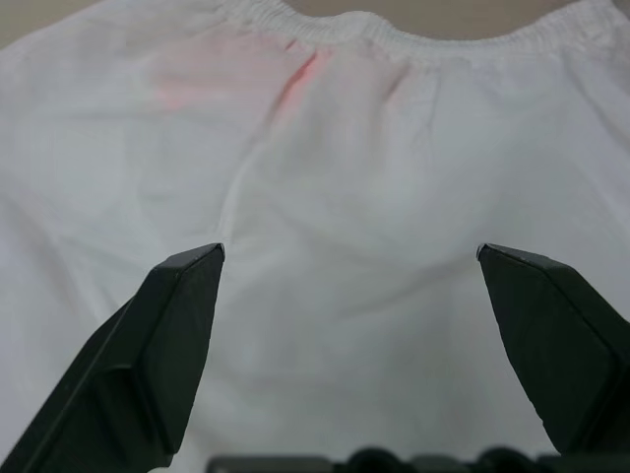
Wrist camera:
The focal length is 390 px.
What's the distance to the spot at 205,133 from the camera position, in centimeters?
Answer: 19.9
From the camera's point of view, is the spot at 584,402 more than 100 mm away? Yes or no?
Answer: no
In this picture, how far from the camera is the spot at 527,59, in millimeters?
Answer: 203
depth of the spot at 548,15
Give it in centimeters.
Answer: 23.0
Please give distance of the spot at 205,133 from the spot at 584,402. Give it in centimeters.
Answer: 18.7
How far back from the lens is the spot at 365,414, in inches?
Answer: 5.2
